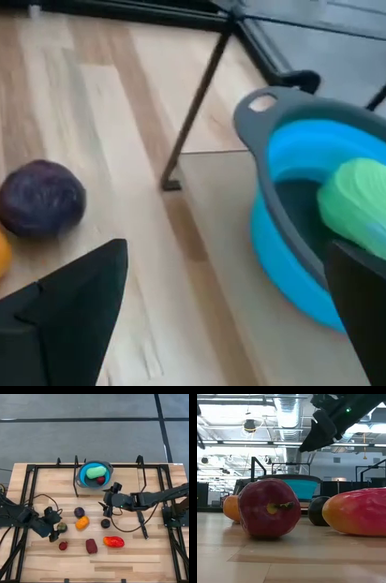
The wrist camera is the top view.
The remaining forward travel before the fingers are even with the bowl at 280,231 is 0.080 m.
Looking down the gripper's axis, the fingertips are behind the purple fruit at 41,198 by 0.131 m.
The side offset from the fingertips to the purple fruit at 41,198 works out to 0.118 m left.
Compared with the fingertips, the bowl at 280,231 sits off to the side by 0.037 m right.
